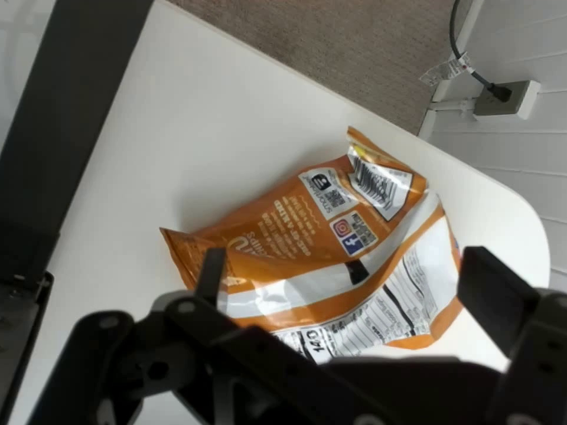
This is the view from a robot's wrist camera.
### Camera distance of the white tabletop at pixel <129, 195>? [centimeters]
It's roughly 21.0 cm from the lens.

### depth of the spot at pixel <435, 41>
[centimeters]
Its depth is about 116.2 cm.

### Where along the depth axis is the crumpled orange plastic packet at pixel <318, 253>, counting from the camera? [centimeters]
Its depth is about 21.9 cm.

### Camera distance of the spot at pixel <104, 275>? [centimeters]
21.2 cm from the camera.

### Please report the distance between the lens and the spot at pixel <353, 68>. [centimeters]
About 109.2 cm.

